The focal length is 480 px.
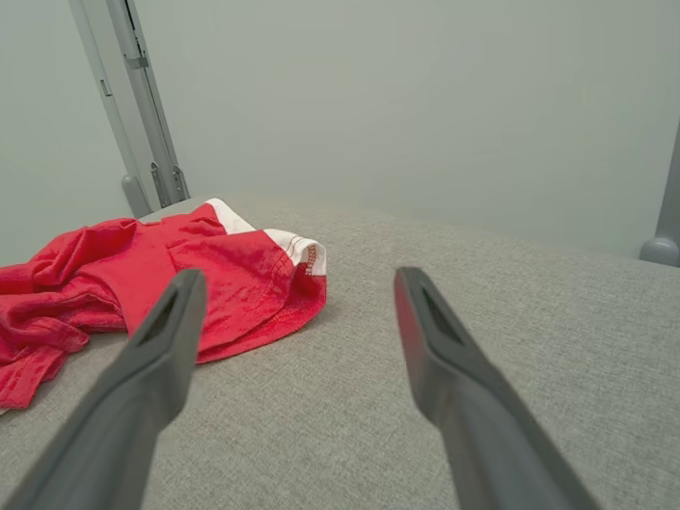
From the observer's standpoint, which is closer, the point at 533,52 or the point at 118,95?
the point at 533,52

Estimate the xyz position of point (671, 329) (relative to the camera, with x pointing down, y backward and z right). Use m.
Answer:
(0.042, -0.291, 0.187)

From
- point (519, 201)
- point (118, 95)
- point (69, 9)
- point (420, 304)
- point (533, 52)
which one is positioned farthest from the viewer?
point (118, 95)

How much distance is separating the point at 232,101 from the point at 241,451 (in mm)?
833

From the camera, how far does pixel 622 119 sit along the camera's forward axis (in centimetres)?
59.3

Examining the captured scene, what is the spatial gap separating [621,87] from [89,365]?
622 millimetres

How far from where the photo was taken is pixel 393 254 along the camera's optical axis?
0.399m

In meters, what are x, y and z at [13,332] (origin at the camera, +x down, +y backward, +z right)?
(0.051, -0.286, -0.211)

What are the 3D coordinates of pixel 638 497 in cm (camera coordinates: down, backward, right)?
(9.6, -20.2, 11.7)

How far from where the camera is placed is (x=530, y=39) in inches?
23.84

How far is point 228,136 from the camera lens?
3.274 ft

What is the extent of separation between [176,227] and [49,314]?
121mm

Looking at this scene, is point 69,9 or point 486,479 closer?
point 486,479

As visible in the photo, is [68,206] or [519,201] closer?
[519,201]

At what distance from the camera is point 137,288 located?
31.4 cm

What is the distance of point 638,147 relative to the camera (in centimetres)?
59.8

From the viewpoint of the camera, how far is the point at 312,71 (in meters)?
0.802

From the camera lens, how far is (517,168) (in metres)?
0.690

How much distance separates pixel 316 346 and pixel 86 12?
0.976 metres

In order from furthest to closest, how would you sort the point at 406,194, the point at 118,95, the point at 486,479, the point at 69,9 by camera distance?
1. the point at 118,95
2. the point at 69,9
3. the point at 406,194
4. the point at 486,479

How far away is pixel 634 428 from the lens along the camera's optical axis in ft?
0.757

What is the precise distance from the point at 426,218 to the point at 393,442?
607 mm

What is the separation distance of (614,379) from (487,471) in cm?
22.4
